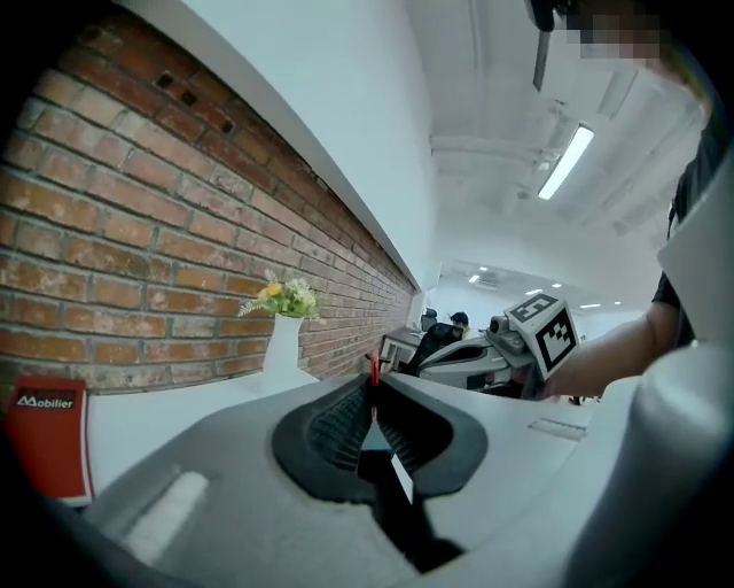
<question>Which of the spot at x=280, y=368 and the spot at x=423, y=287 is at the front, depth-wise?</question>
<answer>the spot at x=280, y=368</answer>
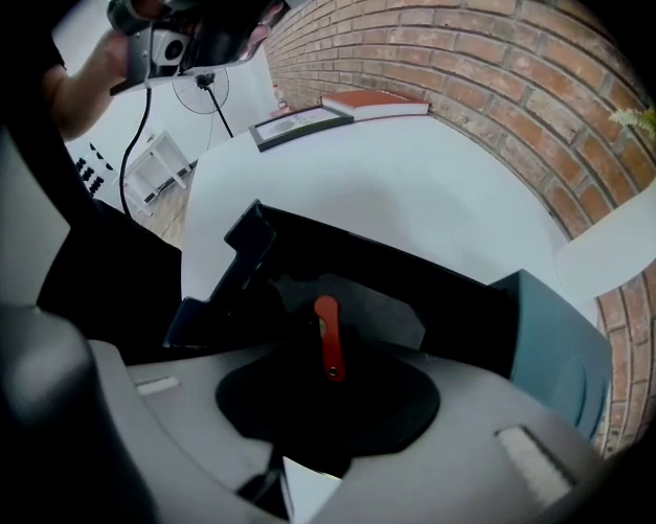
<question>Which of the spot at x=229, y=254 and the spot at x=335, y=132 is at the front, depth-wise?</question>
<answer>the spot at x=229, y=254</answer>
